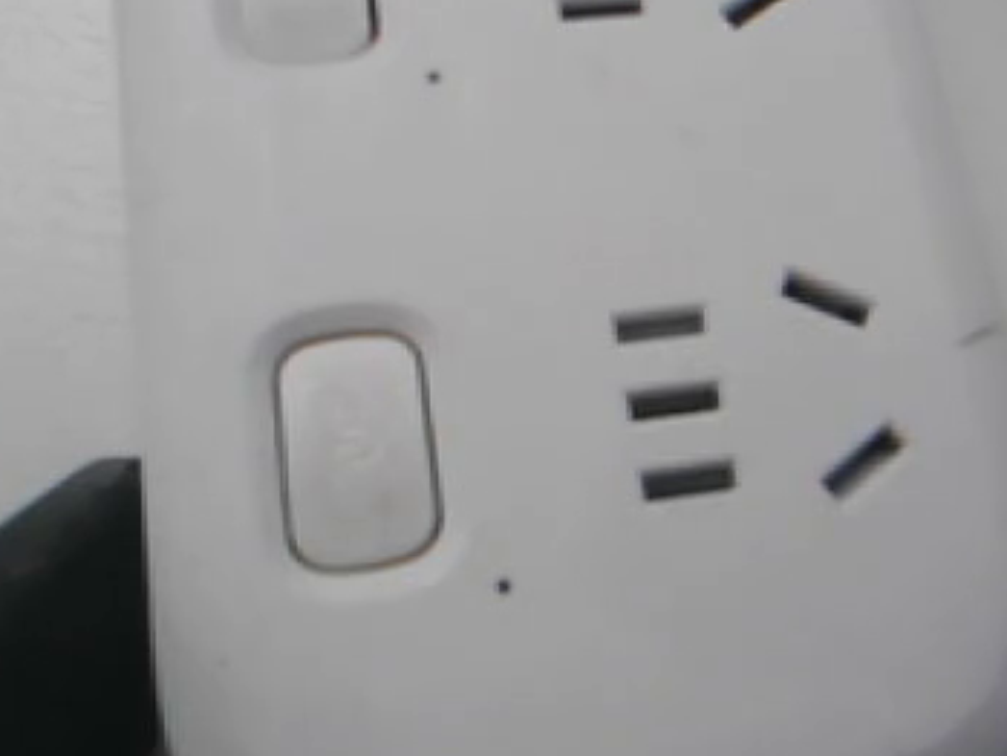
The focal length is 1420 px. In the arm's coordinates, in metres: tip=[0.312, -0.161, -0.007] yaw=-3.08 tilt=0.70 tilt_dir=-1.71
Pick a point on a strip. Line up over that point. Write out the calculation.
Strip: pixel (578, 194)
Going straight down, the gripper lands at: (617, 623)
Offset right in the image ~ -0.007 m
Offset up in the image ~ 0.029 m
Image right, in the arm's axes = (cos(yaw), sin(yaw)) = (cos(-3.08), sin(-3.08)) = (-0.998, -0.062)
Image up, in the arm's axes = (-sin(yaw), cos(yaw)) = (0.062, -0.998)
Move = offset right * image right + offset up * image up = -0.007 * (-0.998, -0.062) + 0.029 * (0.062, -0.998) = (0.009, -0.029) m
Target = tip + move = (0.312, -0.161) + (0.009, -0.029) = (0.321, -0.190) m
Distance to move = sqrt(0.009**2 + (-0.029)**2) = 0.030 m
Lined up before moving (within 0.02 m)? 0.030 >= 0.02, so no
